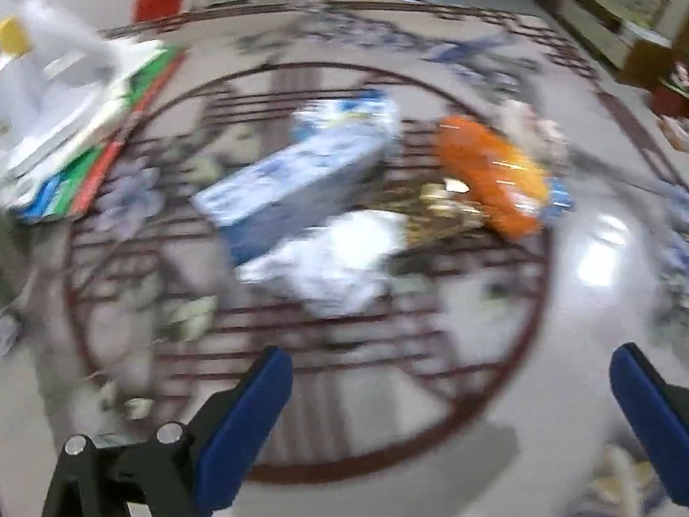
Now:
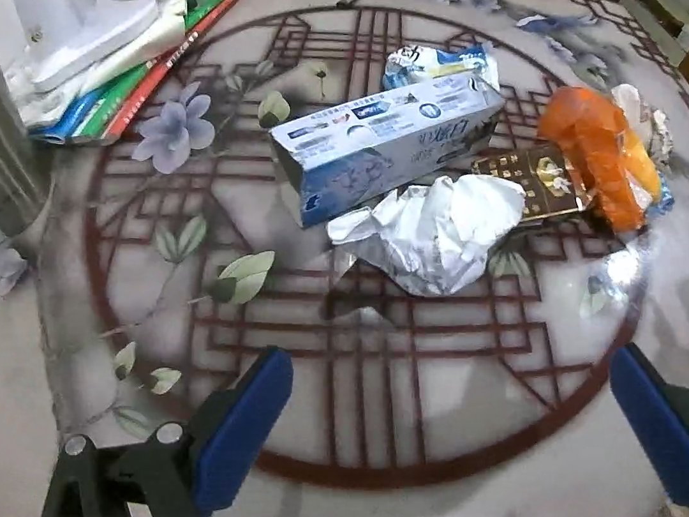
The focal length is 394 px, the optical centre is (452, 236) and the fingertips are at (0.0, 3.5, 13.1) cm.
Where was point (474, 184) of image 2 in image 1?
[358, 220]
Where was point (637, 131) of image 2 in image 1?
[522, 143]
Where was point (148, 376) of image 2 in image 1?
[124, 407]
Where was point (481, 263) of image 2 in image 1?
[376, 285]
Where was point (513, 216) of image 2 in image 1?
[395, 242]
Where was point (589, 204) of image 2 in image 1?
[486, 219]
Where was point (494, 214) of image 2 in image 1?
[375, 243]
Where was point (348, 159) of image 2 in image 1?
[257, 214]
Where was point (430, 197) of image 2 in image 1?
[318, 236]
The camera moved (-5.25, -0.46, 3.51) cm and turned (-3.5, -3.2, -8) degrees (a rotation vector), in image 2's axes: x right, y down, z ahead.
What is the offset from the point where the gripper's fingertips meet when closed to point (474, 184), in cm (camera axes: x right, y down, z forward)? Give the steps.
Match in image 1: (358, 220)
Lens distortion: small
With the camera's turn undone = (358, 220) rotated by (3.5, 3.2, 8) degrees = (385, 185)
Shift in x = 385 − 474 = -89 px
Pixels from centre = 385 − 452 = -67 px
Depth = (focal length × move right − pixels from centre × move ahead) ÷ shift = (394 × (-5.25) − (-67) × 3.51) ÷ (-89) = (-2068.5 − (-235.17)) ÷ (-89) = -1833.33 ÷ (-89) = 20.6 cm
Right of the camera = (x − centre x) × depth ÷ focal length = (474 − 452) × 20.6 ÷ 394 = 1.2 cm
Down from the camera = (y − centre y) × depth ÷ focal length = (184 − 236) × 20.6 ÷ 394 = -2.7 cm
Offset = (right, down, depth) − fingertips = (1.2, -2.7, 20.6) − (0.0, 3.5, 13.1) = (1.2, -6.2, 7.5) cm
Would the fingertips close on that exact spot? no
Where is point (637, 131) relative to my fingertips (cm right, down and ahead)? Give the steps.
Match in image 1: (522, 143)
Lens distortion: too large to triangulate
Depth ≈ 26.8 cm
Right of the camera ≈ 14.0 cm
Down from the camera ≈ -8.0 cm
Offset = (right, down, depth) − fingertips = (14.0, -8.0, 26.8) − (0.0, 3.5, 13.1) = (14.0, -11.5, 13.7) cm
Would the fingertips close on that exact spot? no
